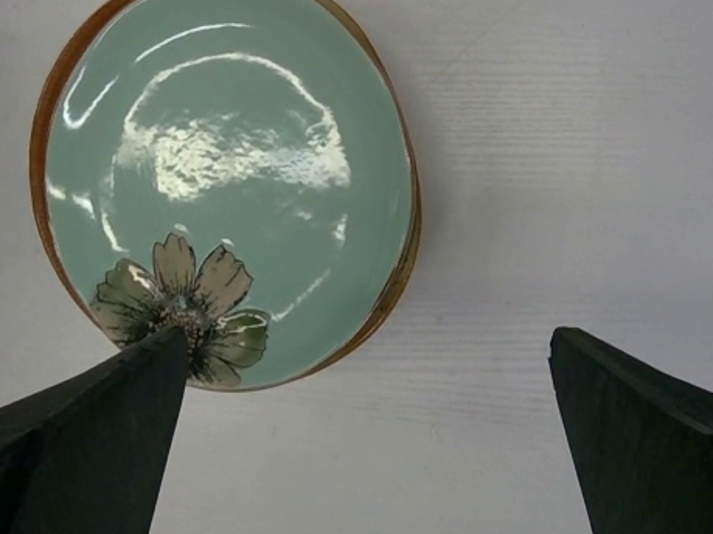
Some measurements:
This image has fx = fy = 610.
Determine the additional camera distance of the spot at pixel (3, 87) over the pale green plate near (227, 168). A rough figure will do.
around 0.10 m
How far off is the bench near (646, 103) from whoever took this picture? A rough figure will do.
around 0.29 m
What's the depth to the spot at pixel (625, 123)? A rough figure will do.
around 0.30 m
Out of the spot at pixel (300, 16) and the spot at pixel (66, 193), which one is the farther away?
the spot at pixel (66, 193)
